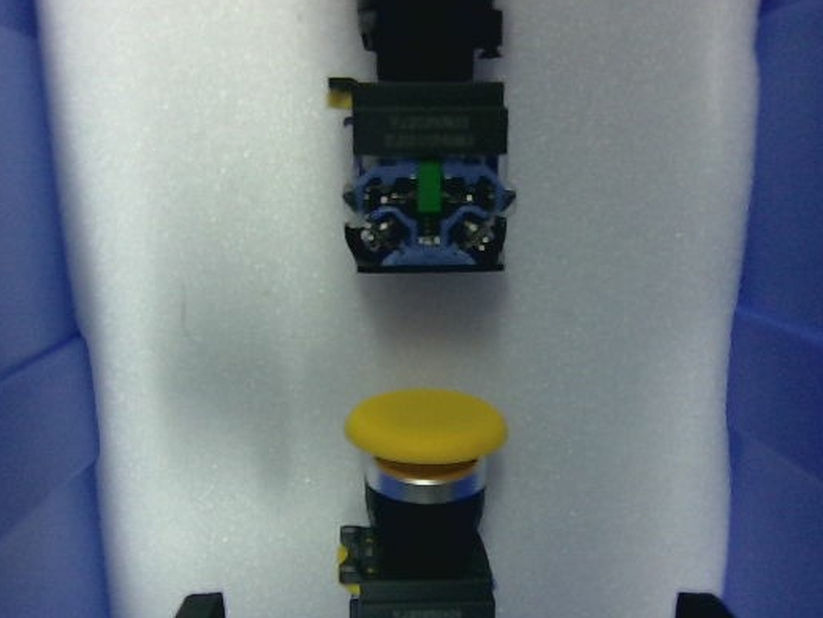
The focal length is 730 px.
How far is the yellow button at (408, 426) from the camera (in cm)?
18.2
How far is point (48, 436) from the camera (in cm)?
16.6
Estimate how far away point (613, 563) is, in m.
0.207
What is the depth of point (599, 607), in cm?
21.0
